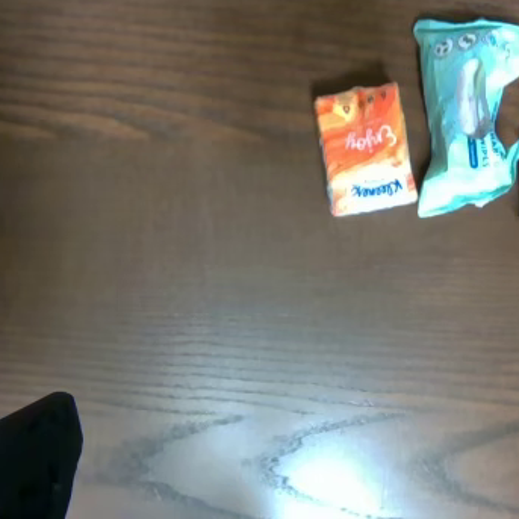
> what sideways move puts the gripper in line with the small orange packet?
1.1 inches right
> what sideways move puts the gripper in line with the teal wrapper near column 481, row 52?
3.9 inches right
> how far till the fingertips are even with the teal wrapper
9.2 inches
